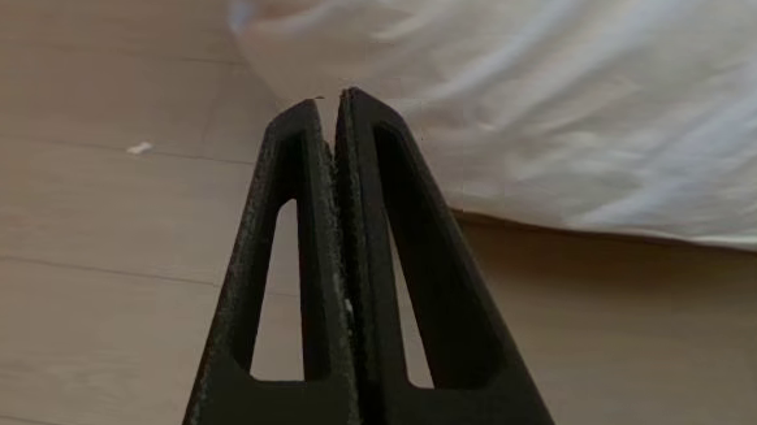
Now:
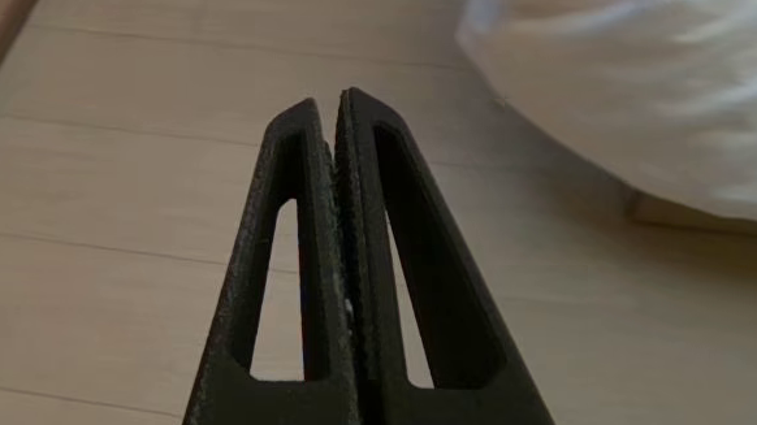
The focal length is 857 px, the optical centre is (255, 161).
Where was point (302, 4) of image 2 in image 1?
[153, 7]
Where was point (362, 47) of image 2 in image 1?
[203, 49]
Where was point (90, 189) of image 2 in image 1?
out of view
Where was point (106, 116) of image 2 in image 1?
out of view
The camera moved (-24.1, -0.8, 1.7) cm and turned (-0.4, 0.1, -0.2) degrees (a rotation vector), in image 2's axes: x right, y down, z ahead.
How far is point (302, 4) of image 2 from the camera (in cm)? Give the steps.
In image 1: (153, 7)
Lens distortion: small
With the camera's turn undone = (153, 7) rotated by (0.4, -0.1, 0.2) degrees = (152, 0)
Disparity in x = 152 − 302 = -150 px
Pixels from centre = 152 − 255 = -103 px
Depth = (focal length × move right − pixels from centre × move ahead) / disparity = (857 × (-24.1) − (-103) × 1.7) / (-150) = (-20653.7 − (-175.1)) / (-150) = -20478.6 / (-150) = 136.5 cm
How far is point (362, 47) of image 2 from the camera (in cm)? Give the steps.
In image 1: (203, 49)
Lens distortion: small
With the camera's turn undone = (203, 49) rotated by (0.4, -0.1, 0.2) degrees = (202, 43)
Disparity in x = 202 − 362 = -160 px
Pixels from centre = 202 − 255 = -53 px
Depth = (focal length × move right − pixels from centre × move ahead) / disparity = (857 × (-24.1) − (-53) × 1.7) / (-160) = (-20653.7 − (-90.1)) / (-160) = -20563.6 / (-160) = 128.5 cm
